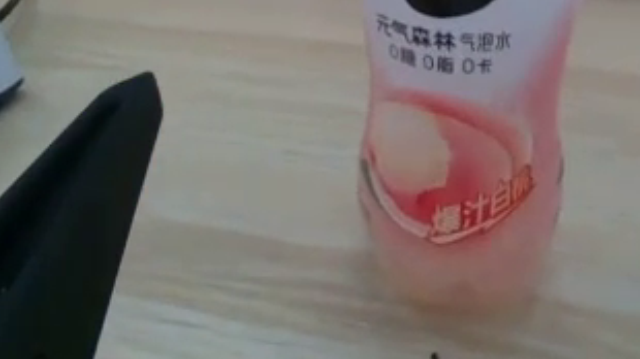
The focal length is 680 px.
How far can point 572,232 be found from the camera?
240mm

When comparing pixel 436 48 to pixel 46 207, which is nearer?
pixel 46 207

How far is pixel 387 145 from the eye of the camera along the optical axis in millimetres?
189

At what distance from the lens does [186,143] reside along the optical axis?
302 millimetres

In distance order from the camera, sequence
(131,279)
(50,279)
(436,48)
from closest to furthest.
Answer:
(50,279), (436,48), (131,279)

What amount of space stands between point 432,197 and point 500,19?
5.8cm

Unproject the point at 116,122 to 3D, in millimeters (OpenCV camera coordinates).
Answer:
(-31, -9, 106)

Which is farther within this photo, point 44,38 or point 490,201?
point 44,38

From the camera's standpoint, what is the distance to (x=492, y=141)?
0.570ft

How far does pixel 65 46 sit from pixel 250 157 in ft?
0.519

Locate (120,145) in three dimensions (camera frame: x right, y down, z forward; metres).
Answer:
(-0.030, -0.005, 0.105)

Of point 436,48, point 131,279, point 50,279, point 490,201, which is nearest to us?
point 50,279

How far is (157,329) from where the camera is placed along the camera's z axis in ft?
0.763

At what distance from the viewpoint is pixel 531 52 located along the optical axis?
156 mm

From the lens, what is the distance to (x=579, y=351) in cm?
20.7

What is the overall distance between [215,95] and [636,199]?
0.635ft

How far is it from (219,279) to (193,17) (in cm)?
19.8

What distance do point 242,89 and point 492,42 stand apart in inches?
7.67

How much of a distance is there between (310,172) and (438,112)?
11.5cm

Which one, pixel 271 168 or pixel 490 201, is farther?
pixel 271 168

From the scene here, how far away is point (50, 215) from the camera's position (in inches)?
3.60

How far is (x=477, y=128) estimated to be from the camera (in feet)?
0.559

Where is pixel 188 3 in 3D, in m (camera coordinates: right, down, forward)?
(-0.079, -0.106, 0.405)
